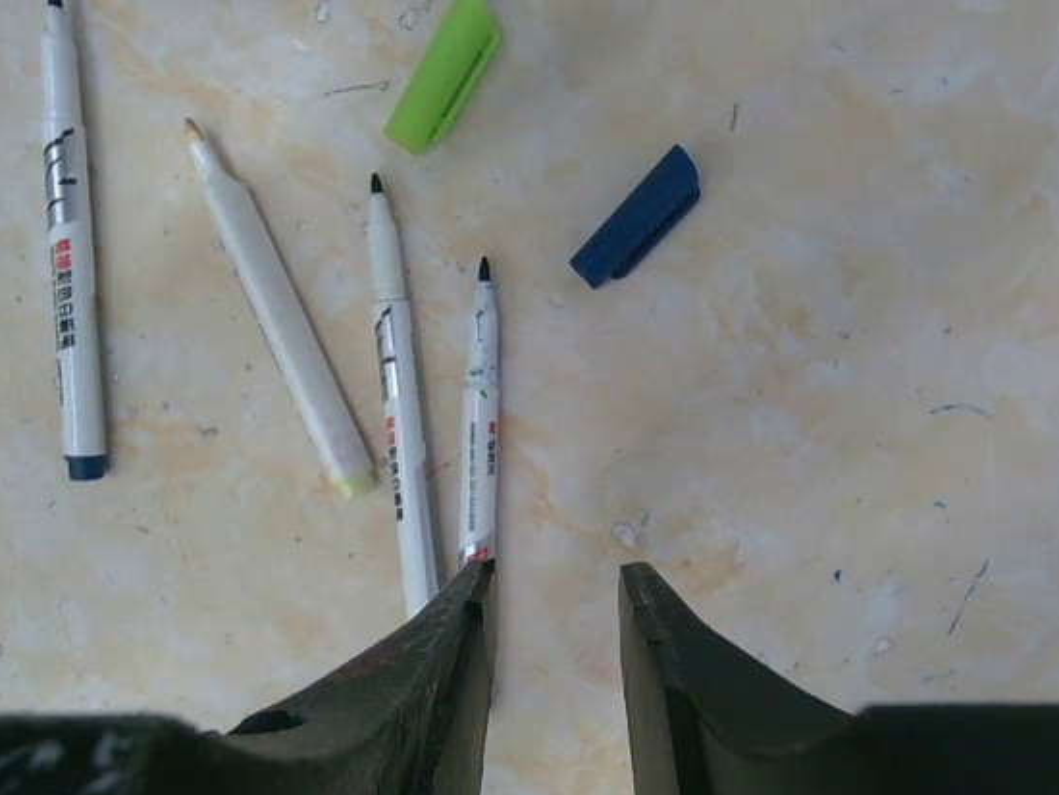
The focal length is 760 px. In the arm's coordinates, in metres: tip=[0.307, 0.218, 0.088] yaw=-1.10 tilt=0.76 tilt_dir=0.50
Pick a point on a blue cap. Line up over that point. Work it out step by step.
Blue cap: at (667, 193)
Going straight down, the gripper lands at: (569, 509)
Offset right in the image ≈ 0.025 m
Offset up in the image ≈ 0.087 m
Image right, in the arm's axes = (cos(yaw), sin(yaw)) = (cos(-1.10), sin(-1.10)) = (0.454, -0.891)
Image up, in the arm's axes = (-sin(yaw), cos(yaw)) = (0.891, 0.454)
Move = offset right × image right + offset up × image up = 0.025 × (0.454, -0.891) + 0.087 × (0.891, 0.454) = (0.089, 0.017) m
Target = tip + move = (0.307, 0.218) + (0.089, 0.017) = (0.396, 0.235) m
Distance to move = √(0.089² + 0.017²) = 0.091 m
Lined up before the move (within 0.02 m)? 0.091 ≥ 0.02, so no
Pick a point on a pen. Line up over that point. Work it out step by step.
Pen: at (81, 389)
Going straight down, the gripper lands at: (569, 509)
Offset right in the image ≈ -0.140 m
Offset up in the image ≈ 0.034 m
Image right, in the arm's axes = (cos(yaw), sin(yaw)) = (cos(-1.10), sin(-1.10)) = (0.454, -0.891)
Image up, in the arm's axes = (-sin(yaw), cos(yaw)) = (0.891, 0.454)
Move = offset right × image right + offset up × image up = -0.140 × (0.454, -0.891) + 0.034 × (0.891, 0.454) = (-0.033, 0.140) m
Target = tip + move = (0.307, 0.218) + (-0.033, 0.140) = (0.274, 0.358) m
Distance to move = √((-0.033)² + 0.140²) = 0.144 m
Lined up before the move (within 0.02 m)? 0.144 ≥ 0.02, so no
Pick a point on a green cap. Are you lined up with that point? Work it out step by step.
Green cap: at (466, 39)
Going straight down, the gripper lands at: (569, 509)
Offset right in the image ≈ -0.027 m
Offset up in the image ≈ 0.126 m
Image right, in the arm's axes = (cos(yaw), sin(yaw)) = (cos(-1.10), sin(-1.10)) = (0.454, -0.891)
Image up, in the arm's axes = (-sin(yaw), cos(yaw)) = (0.891, 0.454)
Move = offset right × image right + offset up × image up = -0.027 × (0.454, -0.891) + 0.126 × (0.891, 0.454) = (0.100, 0.081) m
Target = tip + move = (0.307, 0.218) + (0.100, 0.081) = (0.407, 0.299) m
Distance to move = √(0.100² + 0.081²) = 0.129 m
Lined up (within 0.02 m)? 0.129 ≥ 0.02, so no
